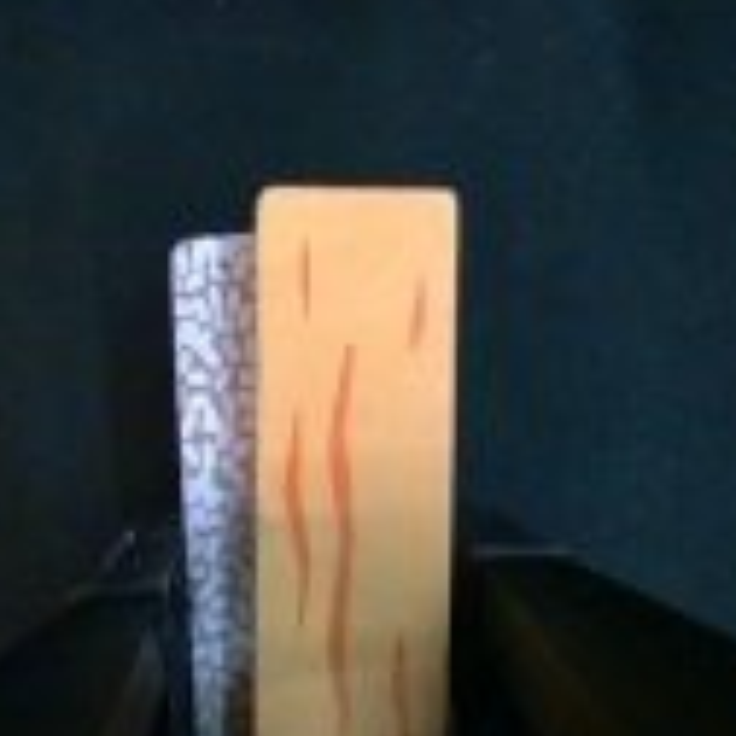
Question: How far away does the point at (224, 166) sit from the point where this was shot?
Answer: About 16.8 centimeters

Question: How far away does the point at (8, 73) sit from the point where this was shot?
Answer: About 16.6 centimeters

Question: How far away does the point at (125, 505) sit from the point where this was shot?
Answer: About 16.7 centimeters

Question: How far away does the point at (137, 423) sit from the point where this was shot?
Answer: About 16.7 centimeters

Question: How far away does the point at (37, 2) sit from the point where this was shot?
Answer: About 16.6 centimeters

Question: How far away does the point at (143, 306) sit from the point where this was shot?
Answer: About 16.7 centimeters

